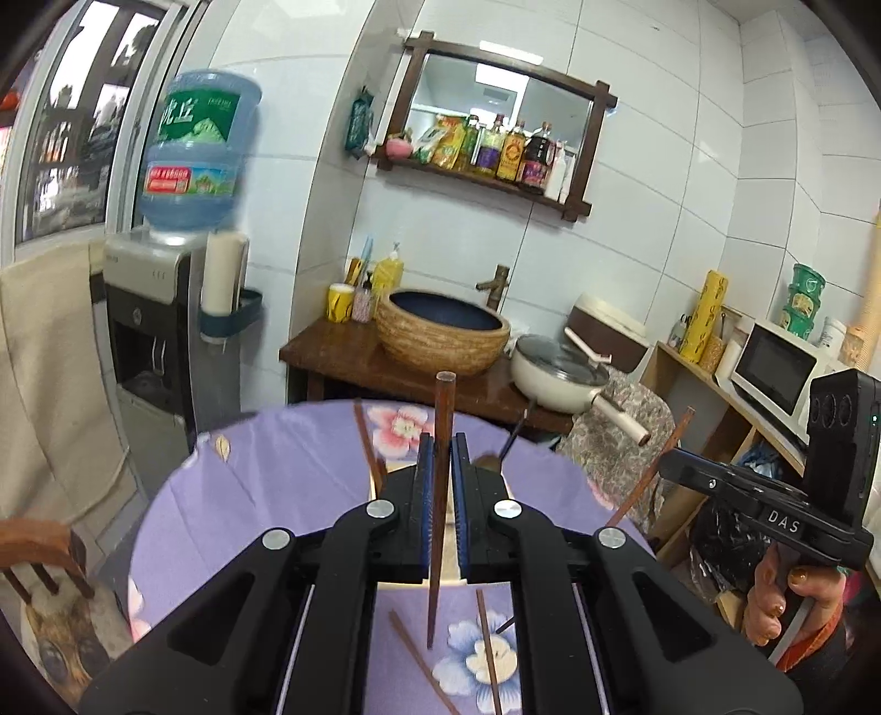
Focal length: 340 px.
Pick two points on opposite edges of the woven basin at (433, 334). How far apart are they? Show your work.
Actual size ~ 34.0 cm
Opposite edges: (376, 314), (499, 354)
Size in the image = sqrt((499 - 376)**2 + (354 - 314)**2) = 129 px
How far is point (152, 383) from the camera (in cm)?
64.4
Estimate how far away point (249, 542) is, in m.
0.32
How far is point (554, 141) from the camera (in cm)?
89.2
